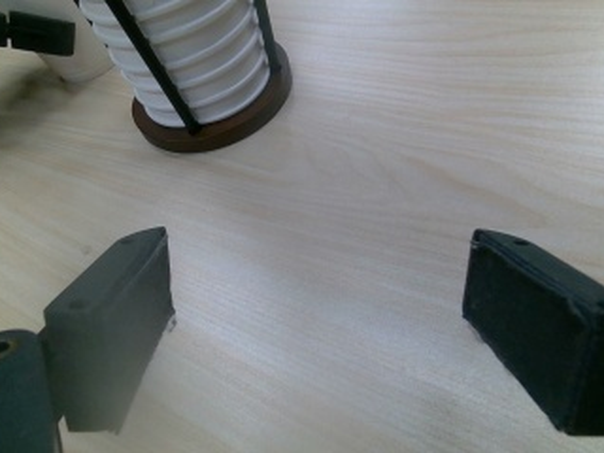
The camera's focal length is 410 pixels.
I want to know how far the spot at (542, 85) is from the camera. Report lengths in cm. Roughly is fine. Approximately 22 centimeters.
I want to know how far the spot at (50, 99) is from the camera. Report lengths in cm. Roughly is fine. Approximately 32 centimeters.
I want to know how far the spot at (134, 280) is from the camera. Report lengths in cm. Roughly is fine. Approximately 8 centimeters.
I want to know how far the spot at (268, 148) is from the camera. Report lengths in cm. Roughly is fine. Approximately 23 centimeters.
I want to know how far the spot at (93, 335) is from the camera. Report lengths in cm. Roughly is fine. Approximately 6 centimeters.
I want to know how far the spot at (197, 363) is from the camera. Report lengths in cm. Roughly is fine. Approximately 17 centimeters.
